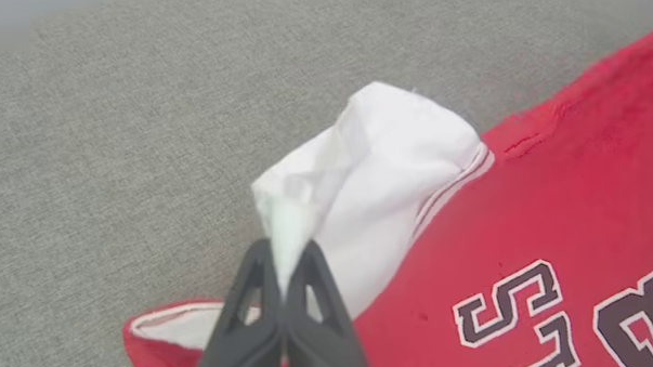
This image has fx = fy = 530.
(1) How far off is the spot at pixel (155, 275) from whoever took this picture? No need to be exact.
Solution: Roughly 25 centimetres.
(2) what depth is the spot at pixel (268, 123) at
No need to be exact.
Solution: Its depth is about 32 centimetres.
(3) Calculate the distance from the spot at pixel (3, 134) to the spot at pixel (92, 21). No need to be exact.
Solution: Roughly 11 centimetres in a straight line.
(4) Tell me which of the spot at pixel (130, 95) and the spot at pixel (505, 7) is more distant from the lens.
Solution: The more distant is the spot at pixel (505, 7).
